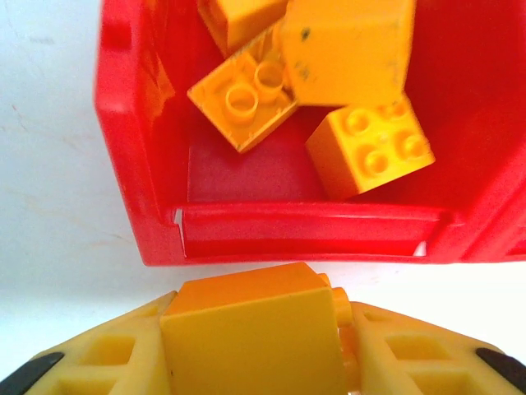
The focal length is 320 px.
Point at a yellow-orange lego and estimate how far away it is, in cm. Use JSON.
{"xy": [362, 148], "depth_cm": 11.5}
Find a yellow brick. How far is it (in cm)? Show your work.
Pixel: (255, 332)
Opposite edges: (161, 329), (337, 329)
Size in the image = 337 - 161 = 176 px
Real size ~ 3.9 cm
Depth = focal length * real size / size in the image = 320 * 3.9 / 176 = 7.1 cm
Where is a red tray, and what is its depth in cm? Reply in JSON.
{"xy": [472, 188], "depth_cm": 10.4}
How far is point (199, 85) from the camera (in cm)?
12.4
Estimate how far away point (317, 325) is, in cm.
7.2
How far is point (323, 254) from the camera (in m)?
0.116
